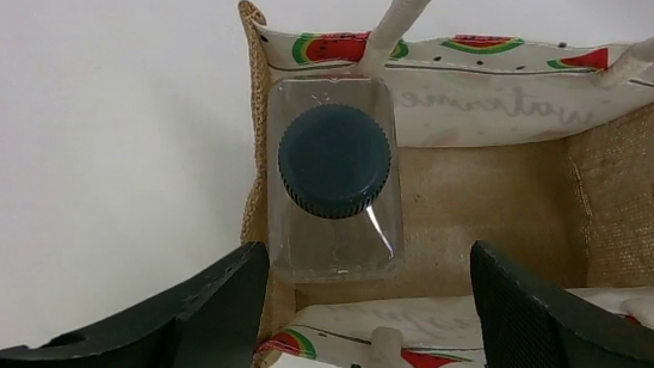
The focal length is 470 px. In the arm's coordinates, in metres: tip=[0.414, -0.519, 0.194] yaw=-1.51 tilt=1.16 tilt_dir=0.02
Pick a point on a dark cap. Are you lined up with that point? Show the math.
Dark cap: pixel (333, 164)
Where the gripper would land, going straight down: (363, 255)
Error right in the image: about -0.010 m
Error up in the image: about 0.026 m
Image right, in the arm's axes = (cos(yaw), sin(yaw)) = (cos(-1.51), sin(-1.51)) = (0.061, -0.998)
Image up, in the arm's axes = (-sin(yaw), cos(yaw)) = (0.998, 0.061)
Move = error right * image right + error up * image up = -0.010 * (0.061, -0.998) + 0.026 * (0.998, 0.061) = (0.025, 0.012) m
Target = tip + move = (0.414, -0.519) + (0.025, 0.012) = (0.439, -0.507) m
Length of the move = sqrt(0.025^2 + 0.012^2) = 0.028 m
Lined up (within 0.02 m)? 0.028 >= 0.02, so no
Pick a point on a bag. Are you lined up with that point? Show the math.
Bag: pixel (641, 181)
Where the gripper would land, going straight down: (363, 255)
Error right in the image: about 0.143 m
Error up in the image: about 0.047 m
Image right, in the arm's axes = (cos(yaw), sin(yaw)) = (cos(-1.51), sin(-1.51)) = (0.061, -0.998)
Image up, in the arm's axes = (-sin(yaw), cos(yaw)) = (0.998, 0.061)
Move = error right * image right + error up * image up = 0.143 * (0.061, -0.998) + 0.047 * (0.998, 0.061) = (0.056, -0.140) m
Target = tip + move = (0.414, -0.519) + (0.056, -0.140) = (0.470, -0.659) m
Length of the move = sqrt(0.056^2 + (-0.140)^2) = 0.151 m
Lined up (within 0.02 m)? 0.151 >= 0.02, so no
